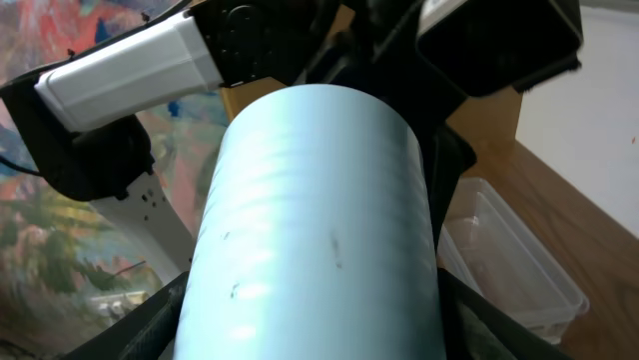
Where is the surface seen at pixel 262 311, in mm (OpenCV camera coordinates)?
(-10, 25, 62)

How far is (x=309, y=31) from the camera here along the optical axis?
0.200 meters

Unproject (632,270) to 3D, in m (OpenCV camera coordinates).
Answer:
(0.545, 0.159, 0.555)

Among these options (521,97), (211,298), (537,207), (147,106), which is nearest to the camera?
(211,298)

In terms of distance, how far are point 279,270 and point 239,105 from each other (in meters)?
0.882

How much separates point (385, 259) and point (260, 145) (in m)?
0.044

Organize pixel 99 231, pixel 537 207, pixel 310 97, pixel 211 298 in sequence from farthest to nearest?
1. pixel 99 231
2. pixel 537 207
3. pixel 310 97
4. pixel 211 298

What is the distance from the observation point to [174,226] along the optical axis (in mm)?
423

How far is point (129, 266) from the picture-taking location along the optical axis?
1245 mm

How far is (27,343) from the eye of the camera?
1480 mm

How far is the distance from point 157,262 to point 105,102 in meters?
0.216

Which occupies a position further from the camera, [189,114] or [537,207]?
[189,114]

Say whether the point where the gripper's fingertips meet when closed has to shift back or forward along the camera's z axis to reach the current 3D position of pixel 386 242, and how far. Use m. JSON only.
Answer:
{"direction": "back", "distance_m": 0.022}

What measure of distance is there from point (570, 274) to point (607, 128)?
0.310m

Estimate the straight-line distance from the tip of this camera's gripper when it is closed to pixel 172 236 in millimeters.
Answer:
373

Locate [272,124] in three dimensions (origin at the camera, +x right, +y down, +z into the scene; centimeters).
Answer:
(-1.2, -1.5, 9.0)

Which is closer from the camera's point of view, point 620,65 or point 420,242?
point 420,242

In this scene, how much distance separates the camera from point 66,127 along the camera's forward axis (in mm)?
292

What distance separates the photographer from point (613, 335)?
0.475m

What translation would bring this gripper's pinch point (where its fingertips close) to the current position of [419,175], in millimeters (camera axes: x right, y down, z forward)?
(32, -36, 4)

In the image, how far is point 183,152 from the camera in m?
0.983

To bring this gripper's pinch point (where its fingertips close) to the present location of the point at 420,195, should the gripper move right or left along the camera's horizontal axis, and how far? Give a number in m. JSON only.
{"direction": "right", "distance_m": 0.030}

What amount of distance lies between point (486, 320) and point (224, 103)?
915 millimetres

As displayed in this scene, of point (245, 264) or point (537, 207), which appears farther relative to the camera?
point (537, 207)

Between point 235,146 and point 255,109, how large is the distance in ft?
0.042

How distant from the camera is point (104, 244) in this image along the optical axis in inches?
46.48

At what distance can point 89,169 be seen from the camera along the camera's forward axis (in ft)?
1.024
